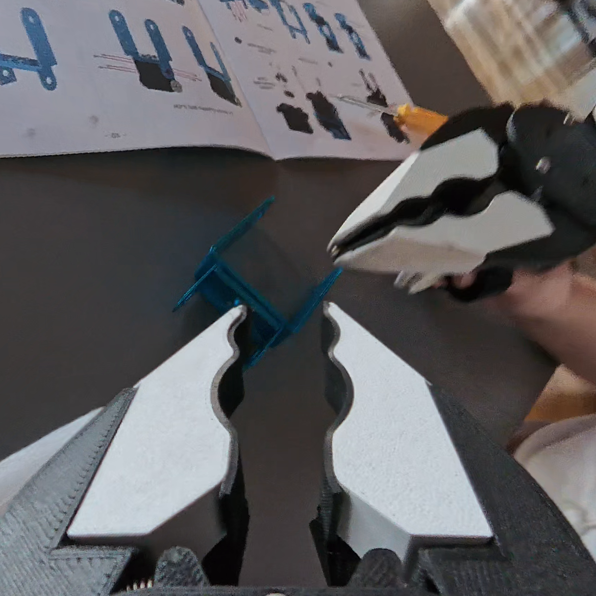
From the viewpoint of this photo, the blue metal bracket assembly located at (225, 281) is 7 inches away.
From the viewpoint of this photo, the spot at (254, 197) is 10 inches away.
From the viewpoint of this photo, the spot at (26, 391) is 5 inches away.
